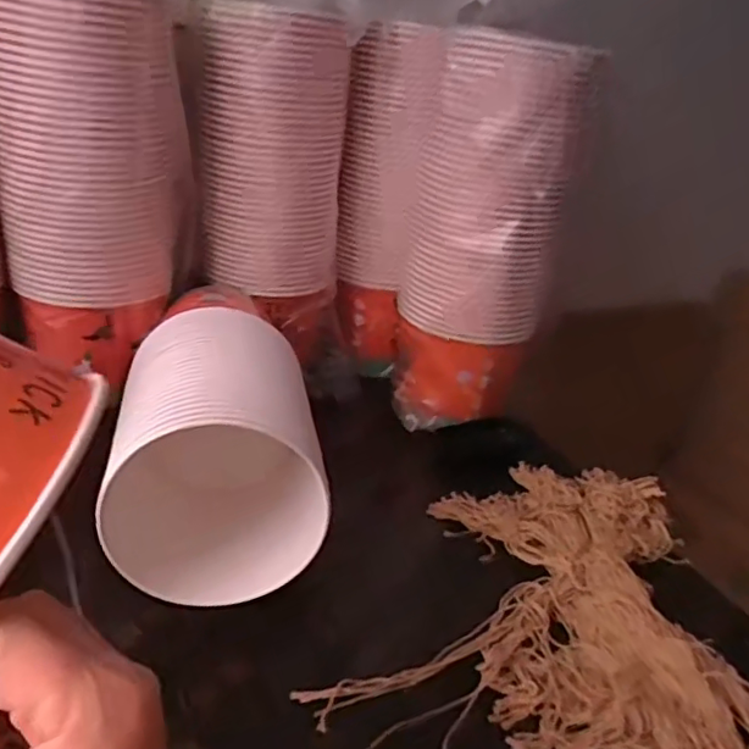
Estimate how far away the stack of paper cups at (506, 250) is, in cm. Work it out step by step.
Opposite edges: (524, 35), (437, 429)
Actual span ≈ 42.9 cm
Span in pixels = √((524 - 437)² + (429 - 35)²) = 403 px
Focal length ≈ 680 px
Depth = focal length · actual span / span in pixels = 680 · 42.9 / 403 = 72.4 cm
